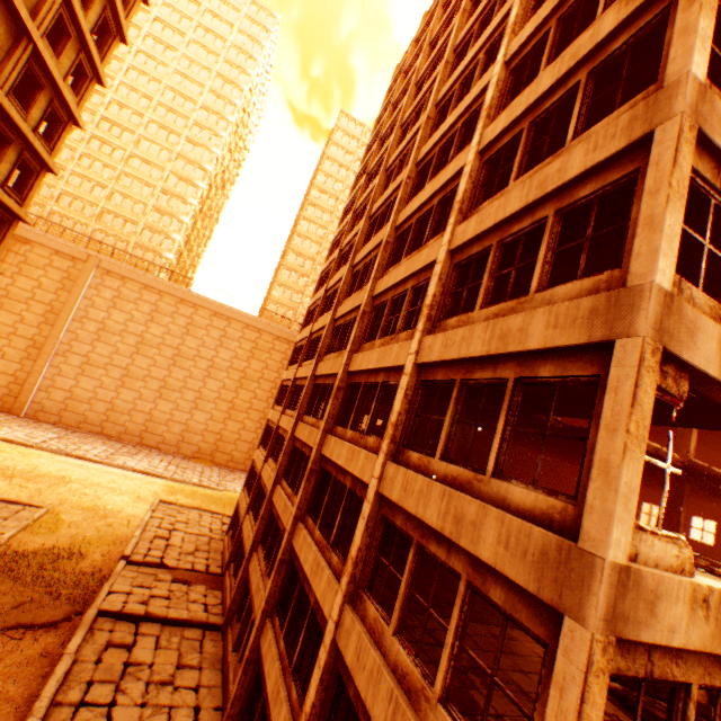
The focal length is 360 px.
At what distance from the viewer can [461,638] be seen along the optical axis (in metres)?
4.89

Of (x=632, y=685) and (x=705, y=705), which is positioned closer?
(x=705, y=705)

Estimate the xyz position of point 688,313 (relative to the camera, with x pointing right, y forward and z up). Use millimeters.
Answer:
(3857, 4234, 549)

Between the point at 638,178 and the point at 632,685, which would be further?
the point at 632,685

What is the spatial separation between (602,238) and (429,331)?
13.0 feet

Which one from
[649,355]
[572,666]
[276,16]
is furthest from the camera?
[276,16]

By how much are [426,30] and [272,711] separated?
36.9m

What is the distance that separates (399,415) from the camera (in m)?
8.25

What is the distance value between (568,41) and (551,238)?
7.34 meters

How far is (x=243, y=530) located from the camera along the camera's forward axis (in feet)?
65.1

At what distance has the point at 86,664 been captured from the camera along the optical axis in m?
11.8

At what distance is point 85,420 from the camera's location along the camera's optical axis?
3903 cm

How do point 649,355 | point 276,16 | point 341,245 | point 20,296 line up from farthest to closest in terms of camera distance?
point 276,16, point 20,296, point 341,245, point 649,355

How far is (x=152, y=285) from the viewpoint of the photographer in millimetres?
42094

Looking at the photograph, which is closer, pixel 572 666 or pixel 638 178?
pixel 572 666

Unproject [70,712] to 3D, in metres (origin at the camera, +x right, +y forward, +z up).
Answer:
(-8.19, 10.17, -9.93)

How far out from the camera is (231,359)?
1766 inches

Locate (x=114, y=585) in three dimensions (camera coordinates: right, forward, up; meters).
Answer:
(-11.09, 16.23, -10.12)

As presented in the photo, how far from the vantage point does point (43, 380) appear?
38.0 m

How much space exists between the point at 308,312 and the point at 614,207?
23.4 meters

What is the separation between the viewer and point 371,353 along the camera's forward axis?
1152 cm

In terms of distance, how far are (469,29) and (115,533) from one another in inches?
1246

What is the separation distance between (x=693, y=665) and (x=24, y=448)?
128 ft
